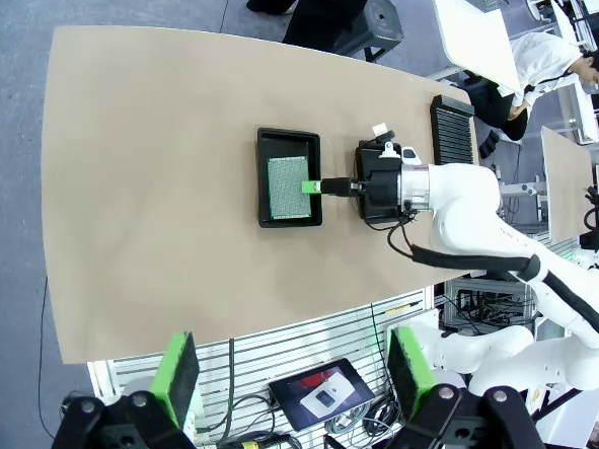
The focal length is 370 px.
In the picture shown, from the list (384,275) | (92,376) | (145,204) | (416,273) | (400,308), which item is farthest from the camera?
(400,308)

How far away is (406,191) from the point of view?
1.999 ft

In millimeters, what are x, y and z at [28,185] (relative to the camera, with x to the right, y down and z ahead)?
(-1060, -152, 1147)

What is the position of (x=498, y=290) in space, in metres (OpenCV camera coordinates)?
(1.173, 0.387, 1.911)

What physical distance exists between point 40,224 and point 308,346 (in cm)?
111.2

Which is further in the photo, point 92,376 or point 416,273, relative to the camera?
point 416,273

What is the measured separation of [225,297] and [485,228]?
1.539 ft

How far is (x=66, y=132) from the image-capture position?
50.6 centimetres

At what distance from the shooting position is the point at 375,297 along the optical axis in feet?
2.81

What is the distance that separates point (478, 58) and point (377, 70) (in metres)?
0.62

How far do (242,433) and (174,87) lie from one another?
2.652 feet

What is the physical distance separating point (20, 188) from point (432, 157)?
4.844ft

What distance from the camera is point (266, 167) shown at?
2.307 ft

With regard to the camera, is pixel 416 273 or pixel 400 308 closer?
pixel 416 273

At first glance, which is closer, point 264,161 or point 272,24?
point 264,161

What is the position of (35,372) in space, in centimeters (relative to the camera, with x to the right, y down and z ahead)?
(-108.2, 61.1, 113.1)

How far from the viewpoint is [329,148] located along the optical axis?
2.577 feet

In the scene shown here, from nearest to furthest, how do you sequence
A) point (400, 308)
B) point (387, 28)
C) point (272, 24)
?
point (400, 308)
point (387, 28)
point (272, 24)

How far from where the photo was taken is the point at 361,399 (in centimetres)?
85.8

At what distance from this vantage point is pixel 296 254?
29.11 inches

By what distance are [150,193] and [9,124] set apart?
1093mm

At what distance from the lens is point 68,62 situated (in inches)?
19.64

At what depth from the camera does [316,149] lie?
73.4cm
